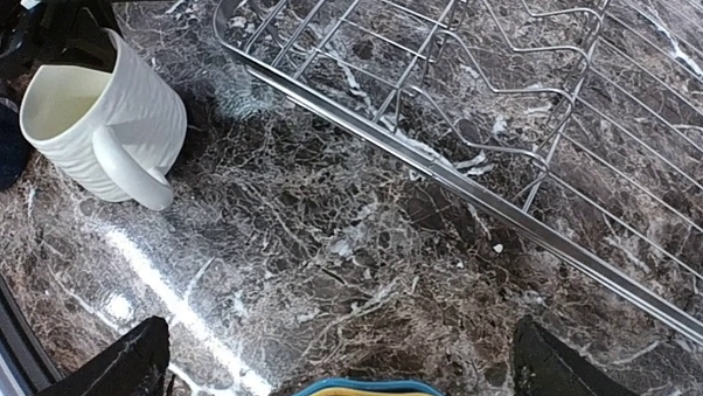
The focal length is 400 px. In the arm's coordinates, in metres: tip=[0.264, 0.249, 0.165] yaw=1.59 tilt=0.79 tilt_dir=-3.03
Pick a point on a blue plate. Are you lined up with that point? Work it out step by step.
Blue plate: pixel (328, 383)
Where the gripper would land, going straight down: (364, 308)
Gap right in the picture ≈ -0.019 m
Gap up in the picture ≈ -0.043 m
Picture right, in the arm's axes = (cos(yaw), sin(yaw)) = (cos(1.59), sin(1.59)) = (-0.019, 1.000)
Picture up, in the arm's axes = (-sin(yaw), cos(yaw)) = (-1.000, -0.019)
Move = gap right * picture right + gap up * picture up = -0.019 * (-0.019, 1.000) + (-0.043) * (-1.000, -0.019) = (0.043, -0.018) m
Goal = tip + move = (0.264, 0.249) + (0.043, -0.018) = (0.307, 0.231) m
Length of the move = sqrt(0.043^2 + (-0.018)^2) = 0.047 m
Lined up (within 0.02 m)? 0.047 >= 0.02, so no
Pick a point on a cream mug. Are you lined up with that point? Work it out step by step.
Cream mug: pixel (110, 127)
Where the gripper would land, going straight down: (364, 308)
Gap right in the picture ≈ -0.141 m
Gap up in the picture ≈ 0.097 m
Picture right, in the arm's axes = (cos(yaw), sin(yaw)) = (cos(1.59), sin(1.59)) = (-0.019, 1.000)
Picture up, in the arm's axes = (-sin(yaw), cos(yaw)) = (-1.000, -0.019)
Move = gap right * picture right + gap up * picture up = -0.141 * (-0.019, 1.000) + 0.097 * (-1.000, -0.019) = (-0.094, -0.143) m
Goal = tip + move = (0.264, 0.249) + (-0.094, -0.143) = (0.170, 0.106) m
Length of the move = sqrt((-0.094)^2 + (-0.143)^2) = 0.171 m
Lined up (within 0.02 m)? 0.171 >= 0.02, so no
